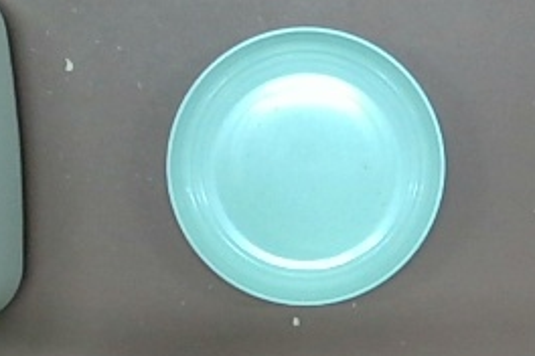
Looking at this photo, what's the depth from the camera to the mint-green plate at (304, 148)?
Around 57.6 centimetres
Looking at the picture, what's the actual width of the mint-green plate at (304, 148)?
Around 19.7 centimetres
